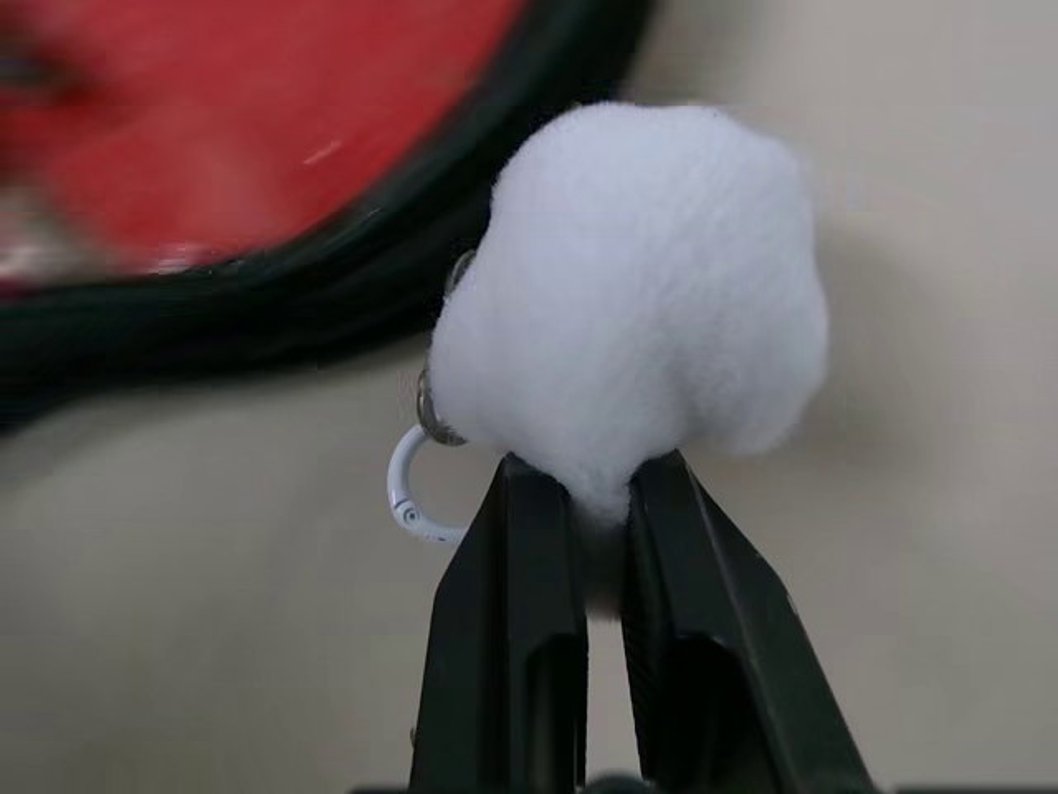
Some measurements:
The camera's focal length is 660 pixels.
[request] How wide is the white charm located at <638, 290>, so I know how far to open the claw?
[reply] Roughly 4.5 centimetres.
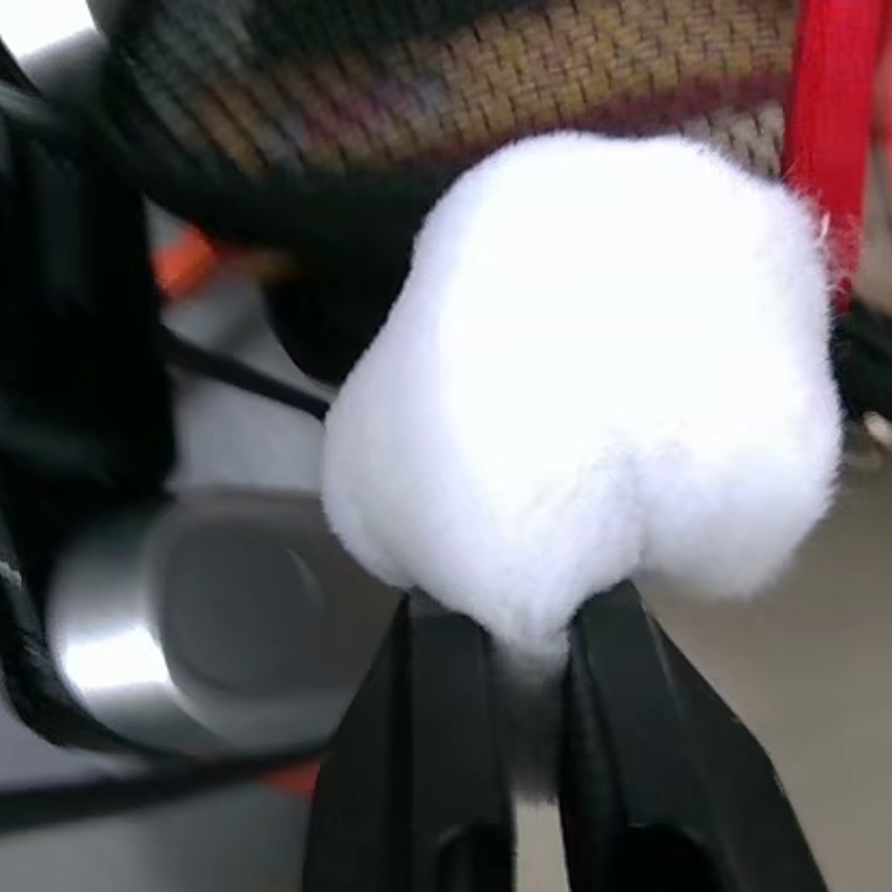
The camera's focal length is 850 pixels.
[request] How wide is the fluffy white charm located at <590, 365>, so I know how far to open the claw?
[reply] Roughly 4.8 centimetres.
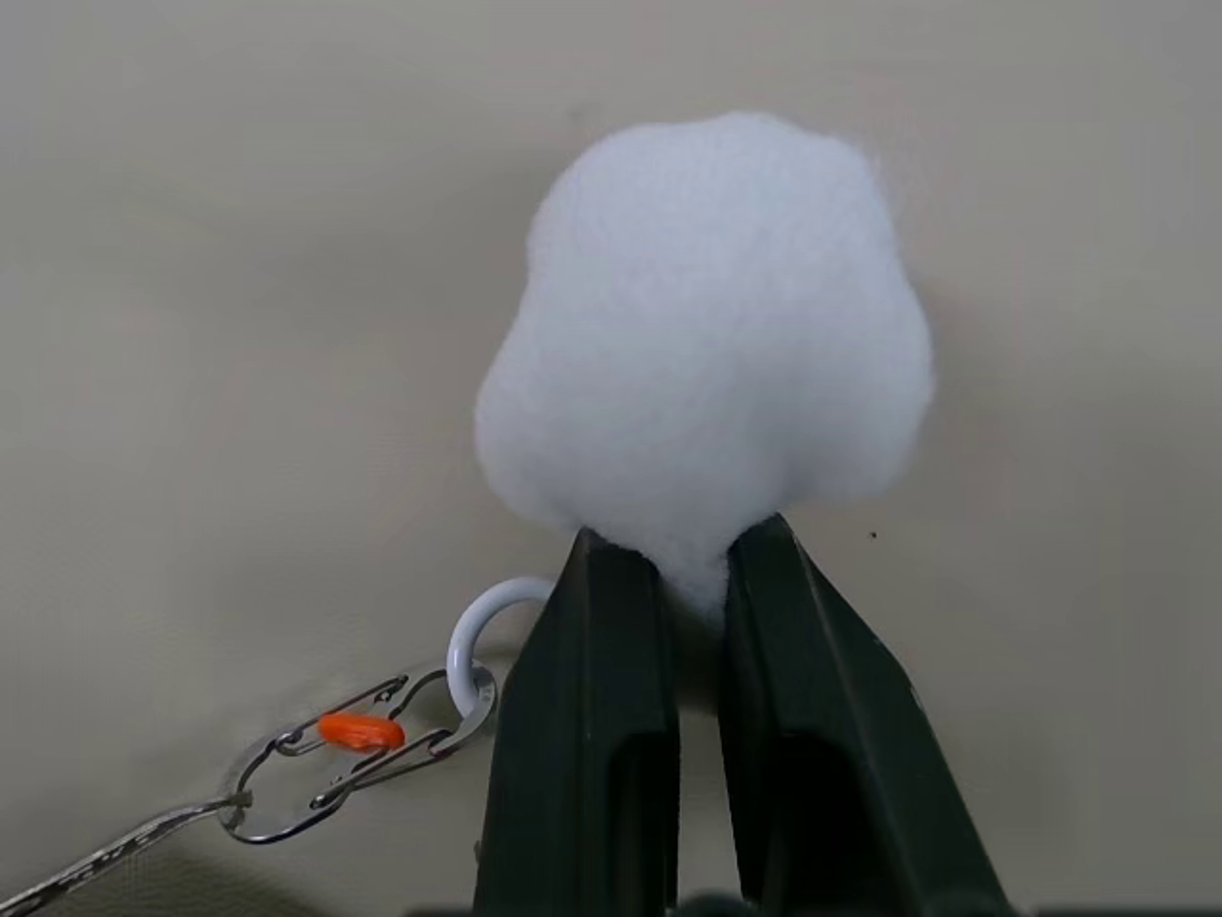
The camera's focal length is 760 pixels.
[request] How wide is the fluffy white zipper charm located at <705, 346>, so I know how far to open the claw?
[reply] Roughly 4.3 centimetres.
